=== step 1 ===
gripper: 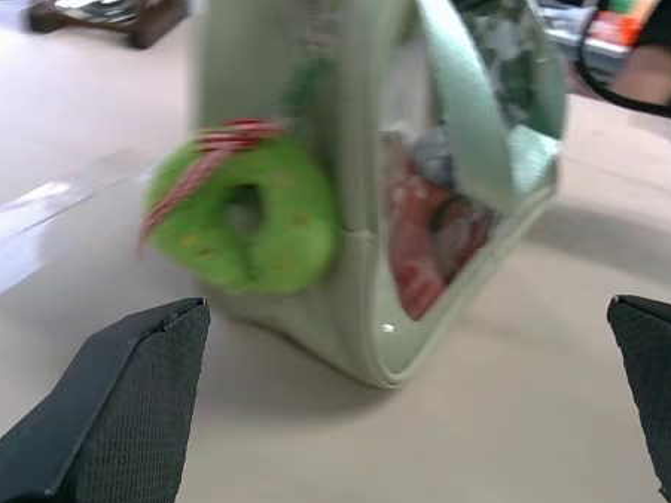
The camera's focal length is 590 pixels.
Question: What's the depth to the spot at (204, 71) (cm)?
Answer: 20.6 cm

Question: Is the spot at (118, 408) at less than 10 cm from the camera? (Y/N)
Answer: Y

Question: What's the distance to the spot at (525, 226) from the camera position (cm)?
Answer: 36.4 cm

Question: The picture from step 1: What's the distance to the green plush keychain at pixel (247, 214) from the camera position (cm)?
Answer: 20.4 cm

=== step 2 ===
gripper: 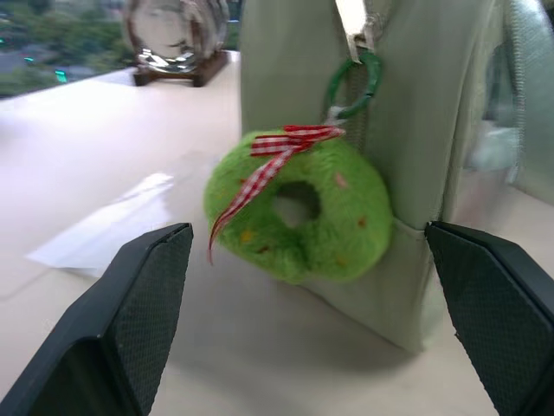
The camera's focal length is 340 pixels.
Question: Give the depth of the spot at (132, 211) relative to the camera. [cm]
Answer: 25.1 cm

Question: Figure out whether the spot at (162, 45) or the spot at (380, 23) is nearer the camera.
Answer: the spot at (380, 23)

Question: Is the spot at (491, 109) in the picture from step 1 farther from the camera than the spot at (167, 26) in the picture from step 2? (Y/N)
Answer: N

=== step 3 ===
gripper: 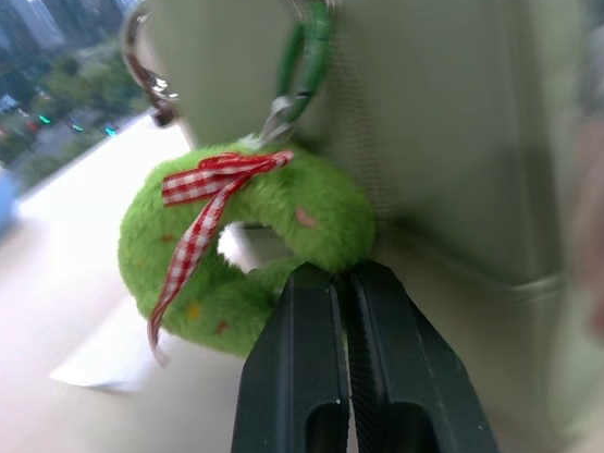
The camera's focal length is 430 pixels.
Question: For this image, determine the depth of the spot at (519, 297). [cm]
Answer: 8.2 cm

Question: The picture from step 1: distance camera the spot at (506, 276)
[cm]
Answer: 32.5 cm

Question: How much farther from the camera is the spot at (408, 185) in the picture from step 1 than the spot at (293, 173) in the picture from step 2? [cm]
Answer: 10.6 cm

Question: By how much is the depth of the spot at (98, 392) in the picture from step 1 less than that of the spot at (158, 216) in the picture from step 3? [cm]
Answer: 3.4 cm

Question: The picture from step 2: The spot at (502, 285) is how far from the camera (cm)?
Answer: 6.8 cm

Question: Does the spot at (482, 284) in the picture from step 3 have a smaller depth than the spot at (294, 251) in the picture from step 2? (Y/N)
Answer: Y

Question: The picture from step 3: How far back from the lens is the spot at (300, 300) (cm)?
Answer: 7.4 cm

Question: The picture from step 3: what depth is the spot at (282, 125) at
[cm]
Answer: 9.1 cm

